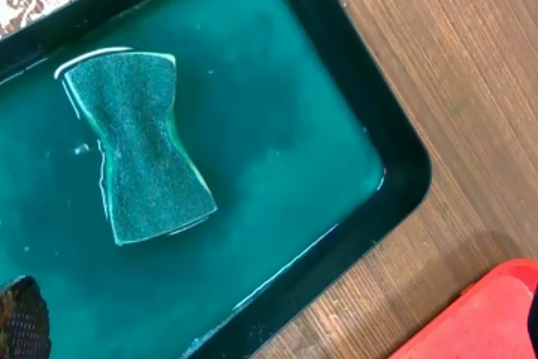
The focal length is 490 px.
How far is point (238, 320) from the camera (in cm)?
27.0
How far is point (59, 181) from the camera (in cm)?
24.5
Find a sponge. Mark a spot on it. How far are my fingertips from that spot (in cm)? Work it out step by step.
Where the fingertips would meet: pixel (285, 303), depth ≈ 9.5 cm
Sponge: pixel (117, 83), depth ≈ 23.2 cm
Forward = object depth - fingertip depth = 23.2 - 9.5 = 13.7 cm
Right of the fingertips ≈ -8.2 cm
Down from the fingertips ≈ -5.7 cm
Total distance = √(forward² + right² + down²) = √(13.7² + (-8.2)² + (-5.7)²) = 17.0 cm
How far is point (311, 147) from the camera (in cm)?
29.8
